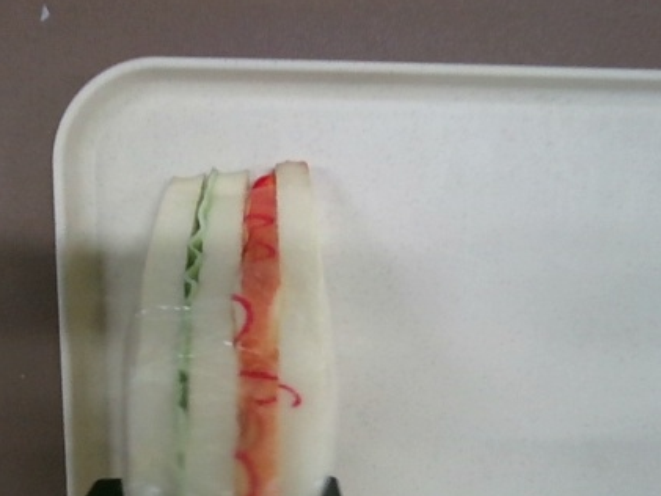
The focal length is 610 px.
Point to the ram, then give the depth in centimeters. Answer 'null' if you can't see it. null
